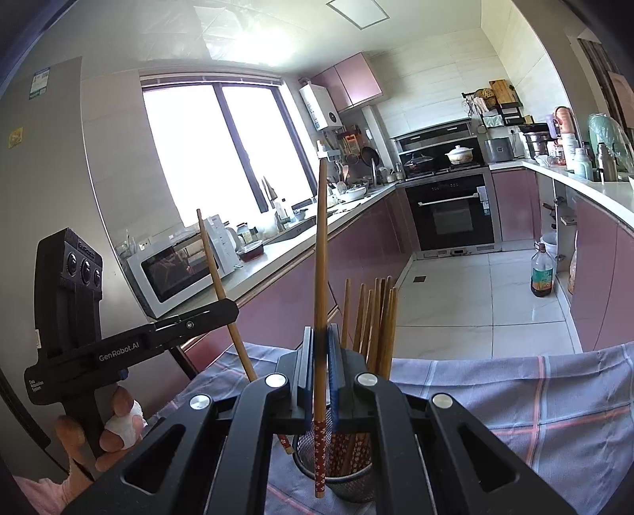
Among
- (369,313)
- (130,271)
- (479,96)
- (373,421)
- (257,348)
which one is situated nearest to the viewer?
(373,421)

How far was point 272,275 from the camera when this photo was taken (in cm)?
91.2

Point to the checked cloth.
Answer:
[535,400]

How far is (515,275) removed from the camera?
1.411 metres

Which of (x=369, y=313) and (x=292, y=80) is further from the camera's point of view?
(x=292, y=80)

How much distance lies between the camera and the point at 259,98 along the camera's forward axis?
180.6 cm

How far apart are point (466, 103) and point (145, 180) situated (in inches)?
109.72

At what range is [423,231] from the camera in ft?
7.057

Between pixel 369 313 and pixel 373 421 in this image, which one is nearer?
pixel 373 421

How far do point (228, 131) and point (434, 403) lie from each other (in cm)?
200.5

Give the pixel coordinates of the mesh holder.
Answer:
[343, 464]

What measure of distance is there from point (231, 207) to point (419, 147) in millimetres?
1954

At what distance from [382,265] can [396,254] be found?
31.8 centimetres

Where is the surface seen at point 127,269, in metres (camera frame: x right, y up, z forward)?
(-0.679, 0.019, 0.674)

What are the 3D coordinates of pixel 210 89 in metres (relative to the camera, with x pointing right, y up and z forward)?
(-0.859, 1.470, 1.376)

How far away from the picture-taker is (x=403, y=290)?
191.6 cm

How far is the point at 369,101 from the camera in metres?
2.075

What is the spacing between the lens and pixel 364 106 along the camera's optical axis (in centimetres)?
221.6

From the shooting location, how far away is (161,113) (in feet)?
3.552
